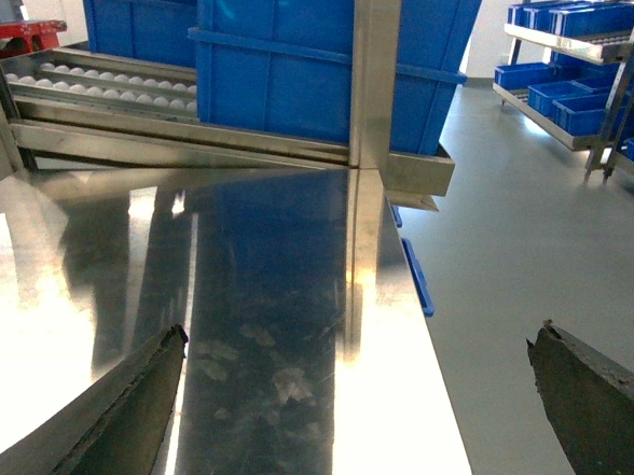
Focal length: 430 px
The camera is separated from pixel (360, 119) by 69.6 cm.
For pixel (140, 4) versus pixel (441, 400), the deeper object is pixel (140, 4).
In this photo, of pixel (443, 427) and pixel (135, 181), the one closer to the camera is pixel (443, 427).
distance from pixel (360, 119) to pixel (352, 35) is roughly 14.7 cm
The range from the camera to pixel (191, 153) is 74.4 cm.
Going straight from pixel (140, 4) to pixel (441, 400) covers 120.3 cm.
In camera coordinates, pixel (352, 35) has a depth of 71.4 cm.
